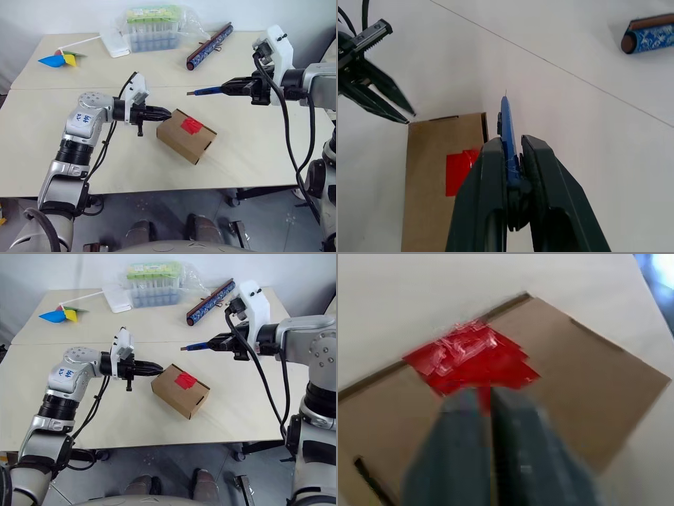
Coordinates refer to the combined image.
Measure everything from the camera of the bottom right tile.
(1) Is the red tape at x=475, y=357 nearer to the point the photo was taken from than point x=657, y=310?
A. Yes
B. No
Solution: A.
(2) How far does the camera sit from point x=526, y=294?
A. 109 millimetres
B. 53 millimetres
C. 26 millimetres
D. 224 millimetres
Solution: D.
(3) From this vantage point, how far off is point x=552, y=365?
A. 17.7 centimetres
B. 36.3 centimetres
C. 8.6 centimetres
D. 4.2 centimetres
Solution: A.
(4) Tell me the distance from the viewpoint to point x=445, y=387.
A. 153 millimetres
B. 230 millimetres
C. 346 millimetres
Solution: A.
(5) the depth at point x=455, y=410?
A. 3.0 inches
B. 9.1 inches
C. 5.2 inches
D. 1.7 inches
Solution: A.
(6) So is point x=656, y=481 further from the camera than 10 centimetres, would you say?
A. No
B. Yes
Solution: B.
